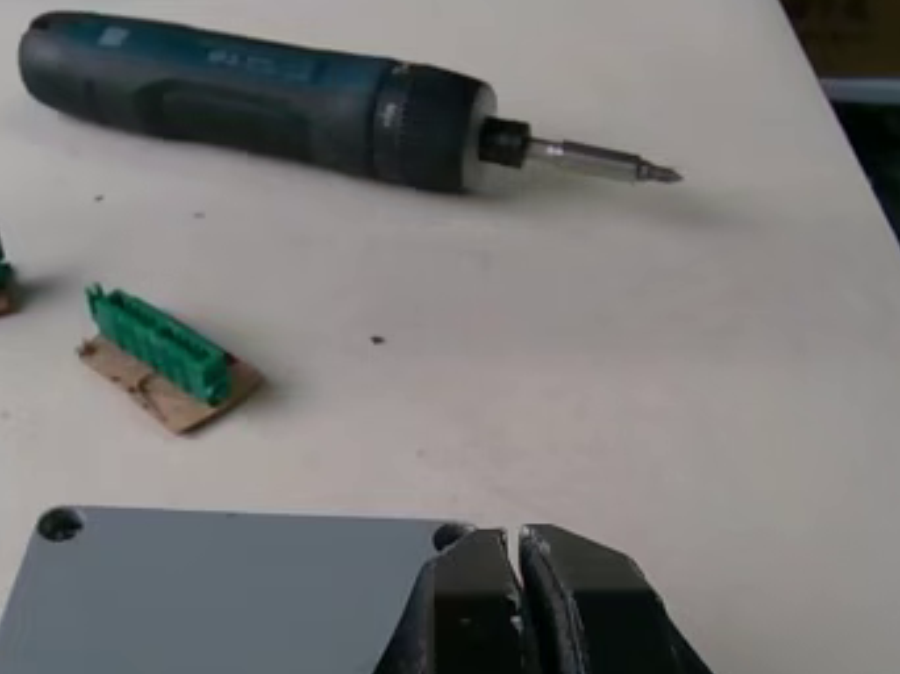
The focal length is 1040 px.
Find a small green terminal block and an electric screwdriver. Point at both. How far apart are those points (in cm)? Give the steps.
Small green terminal block: pixel (190, 362), depth ≈ 26.8 cm
Electric screwdriver: pixel (406, 125), depth ≈ 33.6 cm
Difference across the image ≈ 10.1 cm
Depth difference = 33.6 - 26.8 = 6.8 cm
Total distance = sqrt(difference across the image^2 + depth difference^2) = sqrt(10.1^2 + 6.8^2) = 12.2 cm
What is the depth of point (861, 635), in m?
0.233
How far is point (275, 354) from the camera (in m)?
0.295
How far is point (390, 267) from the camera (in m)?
0.324
